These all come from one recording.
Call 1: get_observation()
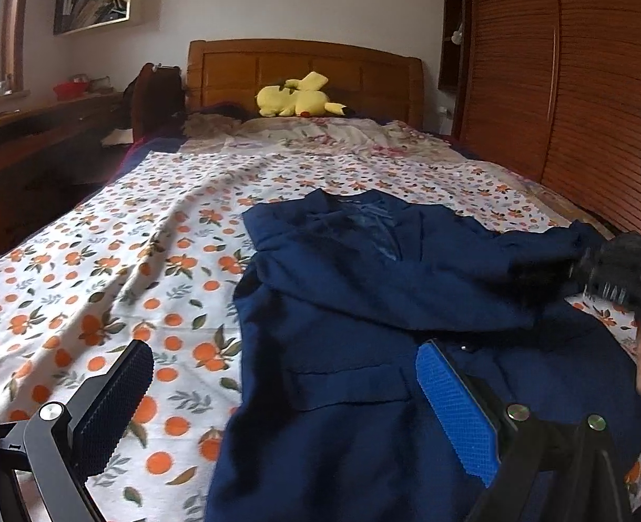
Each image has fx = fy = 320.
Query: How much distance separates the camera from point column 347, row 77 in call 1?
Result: 173.4 centimeters
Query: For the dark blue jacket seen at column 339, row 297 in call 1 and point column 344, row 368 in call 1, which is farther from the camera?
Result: the dark blue jacket seen at column 339, row 297 in call 1
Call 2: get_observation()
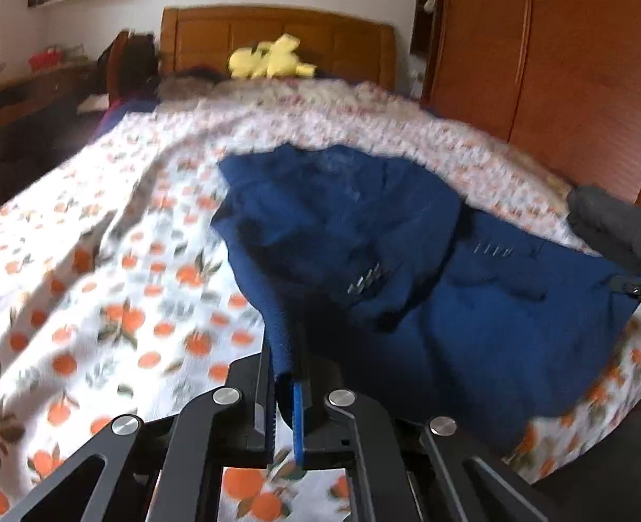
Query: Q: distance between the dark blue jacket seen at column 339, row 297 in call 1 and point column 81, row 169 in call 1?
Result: 133.1 centimeters
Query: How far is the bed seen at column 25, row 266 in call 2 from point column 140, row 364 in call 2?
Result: 25.3 centimeters
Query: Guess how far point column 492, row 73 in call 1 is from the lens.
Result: 128.1 centimeters
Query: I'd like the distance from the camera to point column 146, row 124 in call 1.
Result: 107.1 centimeters
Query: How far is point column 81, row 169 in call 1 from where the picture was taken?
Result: 106.7 centimeters
